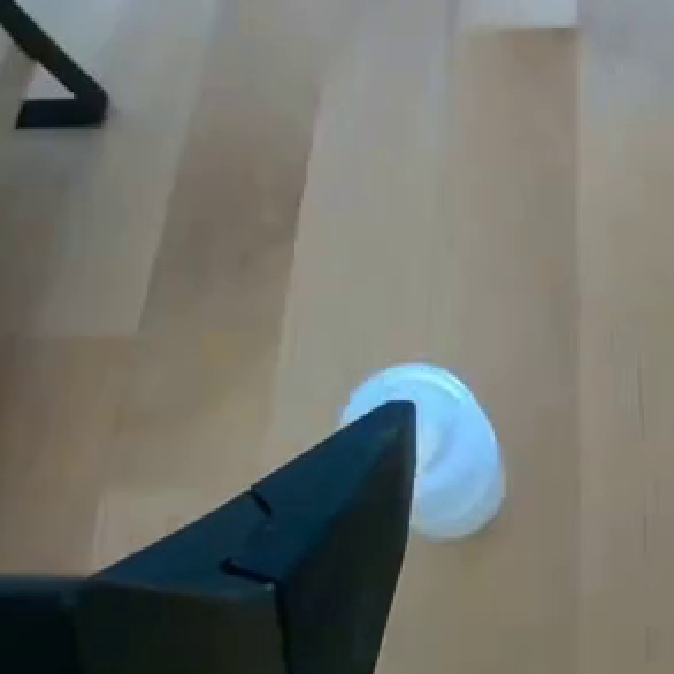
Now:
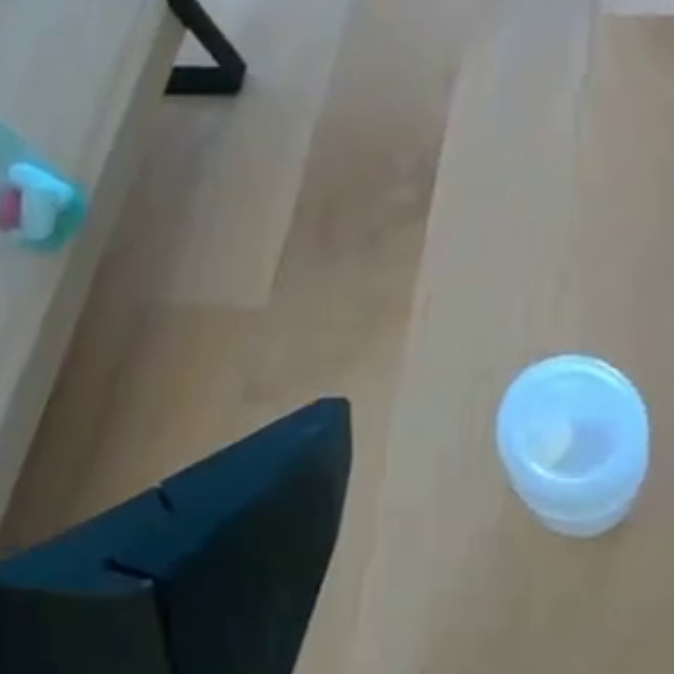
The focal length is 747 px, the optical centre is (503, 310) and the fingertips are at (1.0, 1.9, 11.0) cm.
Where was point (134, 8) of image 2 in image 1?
out of view
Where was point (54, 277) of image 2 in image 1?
out of view
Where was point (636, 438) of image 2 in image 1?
[484, 441]
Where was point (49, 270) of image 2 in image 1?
out of view
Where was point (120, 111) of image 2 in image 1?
out of view
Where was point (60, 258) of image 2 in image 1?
out of view
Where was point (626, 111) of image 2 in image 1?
[486, 123]
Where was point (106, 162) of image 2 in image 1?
out of view
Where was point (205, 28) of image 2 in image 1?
[56, 60]
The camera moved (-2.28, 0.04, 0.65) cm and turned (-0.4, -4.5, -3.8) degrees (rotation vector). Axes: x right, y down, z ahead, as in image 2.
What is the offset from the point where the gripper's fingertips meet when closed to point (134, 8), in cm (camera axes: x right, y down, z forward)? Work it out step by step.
Match in image 1: out of view, so can't triangulate
Depth by eye: about 23.4 cm
Right of the camera: about -11.7 cm
Down from the camera: about -9.6 cm
From the fingertips = (right, down, depth) - fingertips = (-11.7, -9.6, 23.4) - (1.0, 1.9, 11.0) = (-12.7, -11.5, 12.4) cm
Would closing now pinch that exact spot? no
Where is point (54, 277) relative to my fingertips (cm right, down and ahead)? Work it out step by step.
Match in image 1: out of view, so can't triangulate
Depth by eye: about 19.9 cm
Right of the camera = (x - centre x) * depth / focal length = (54 - 503) * 19.9 / 747 = -12.0 cm
Down from the camera = (y - centre y) * depth / focal length = (277 - 310) * 19.9 / 747 = -0.9 cm
From the fingertips = (right, down, depth) - fingertips = (-12.0, -0.9, 19.9) - (1.0, 1.9, 11.0) = (-13.0, -2.8, 8.9) cm
Would closing now pinch that exact spot? no
